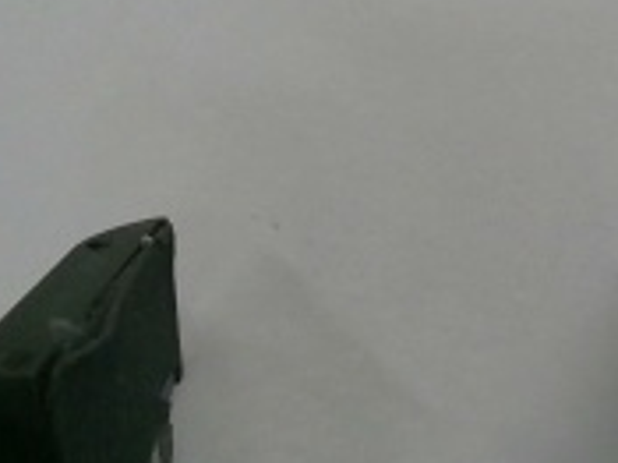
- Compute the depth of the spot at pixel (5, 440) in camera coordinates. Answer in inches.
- 2.5 inches.
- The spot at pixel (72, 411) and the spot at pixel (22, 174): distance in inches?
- 2.9 inches.
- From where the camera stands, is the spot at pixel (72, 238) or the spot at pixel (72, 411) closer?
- The spot at pixel (72, 411).
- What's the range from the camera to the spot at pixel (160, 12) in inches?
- 5.8 inches.
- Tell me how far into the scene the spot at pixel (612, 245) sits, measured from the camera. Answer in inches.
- 4.7 inches.
